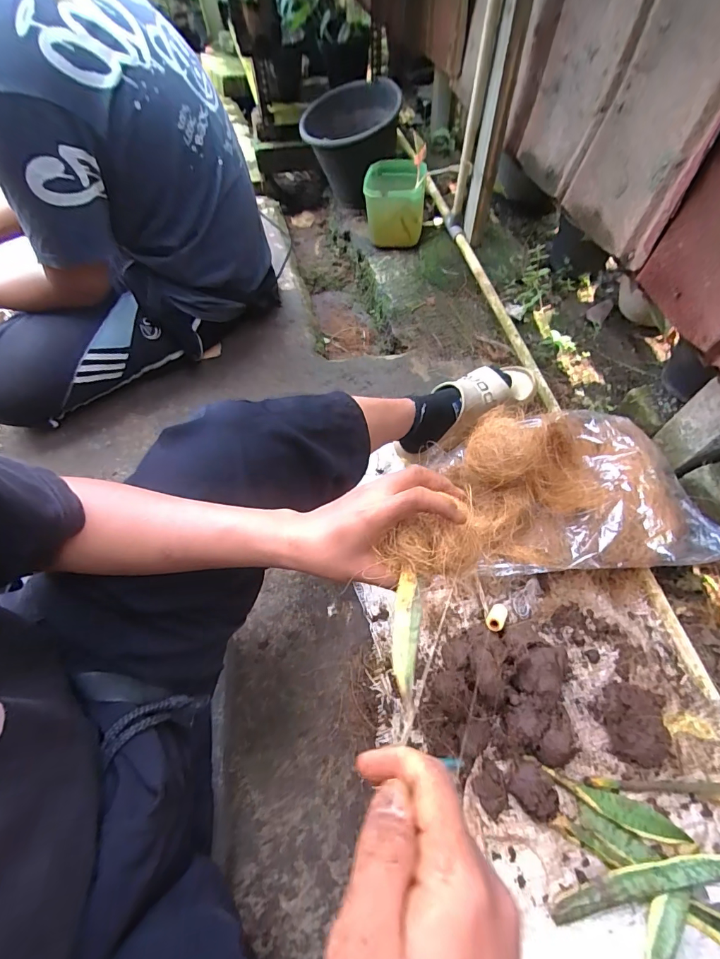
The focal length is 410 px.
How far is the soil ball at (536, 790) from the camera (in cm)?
52.2
